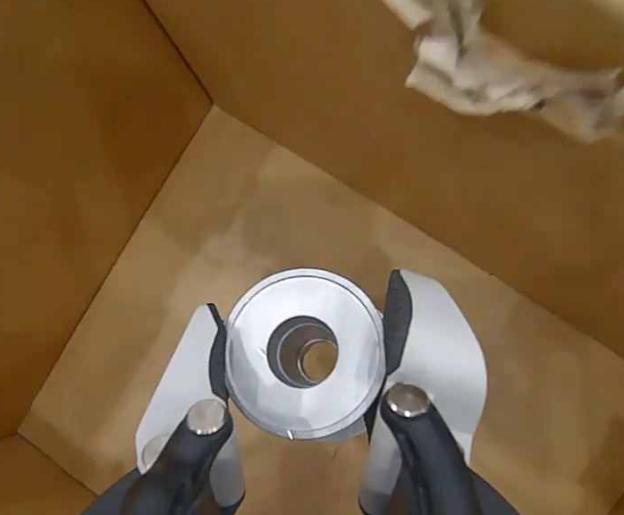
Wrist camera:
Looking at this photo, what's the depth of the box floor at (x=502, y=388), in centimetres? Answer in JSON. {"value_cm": 20.8}
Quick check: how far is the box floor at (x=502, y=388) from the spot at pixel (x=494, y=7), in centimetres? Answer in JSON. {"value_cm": 18.2}
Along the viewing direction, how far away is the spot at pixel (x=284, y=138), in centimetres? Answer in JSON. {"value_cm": 21.6}
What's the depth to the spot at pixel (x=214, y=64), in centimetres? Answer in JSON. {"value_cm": 17.9}
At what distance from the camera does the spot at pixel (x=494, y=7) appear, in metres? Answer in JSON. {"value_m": 0.079}
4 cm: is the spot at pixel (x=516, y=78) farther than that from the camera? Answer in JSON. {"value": true}
